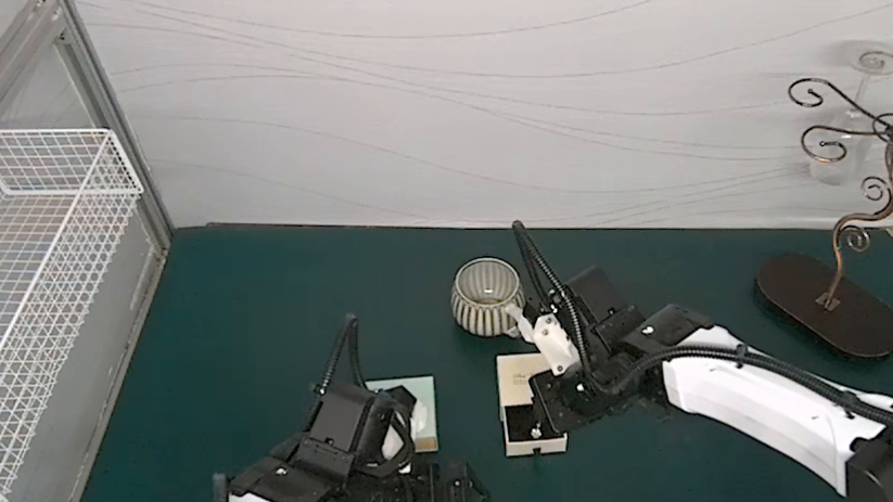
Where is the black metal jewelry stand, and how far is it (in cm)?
(854, 322), 112.6 cm
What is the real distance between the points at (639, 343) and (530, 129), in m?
0.59
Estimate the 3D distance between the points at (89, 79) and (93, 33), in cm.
5.9
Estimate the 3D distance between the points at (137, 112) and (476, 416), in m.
0.62
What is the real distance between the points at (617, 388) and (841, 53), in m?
0.59
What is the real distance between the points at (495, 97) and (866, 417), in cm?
77.1
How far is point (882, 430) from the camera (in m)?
0.53
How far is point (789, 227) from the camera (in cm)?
131.2
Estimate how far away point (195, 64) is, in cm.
104.7
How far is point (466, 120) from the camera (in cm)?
116.6
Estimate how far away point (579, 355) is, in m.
0.74
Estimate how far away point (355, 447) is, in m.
0.68
